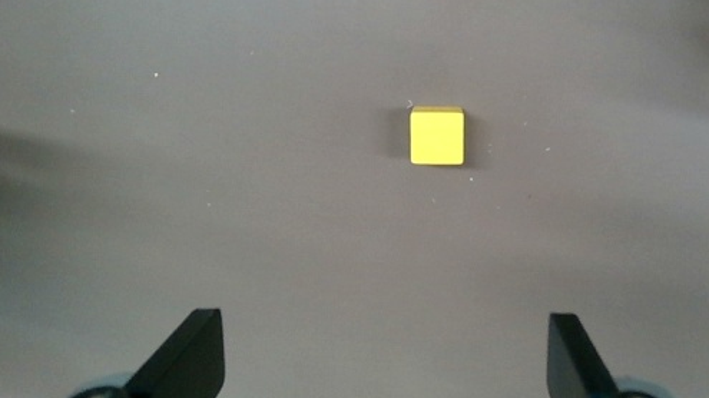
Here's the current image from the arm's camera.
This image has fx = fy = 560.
Measured against the claw, the block lies right.
The image puts the block at a depth of 0.520 meters.
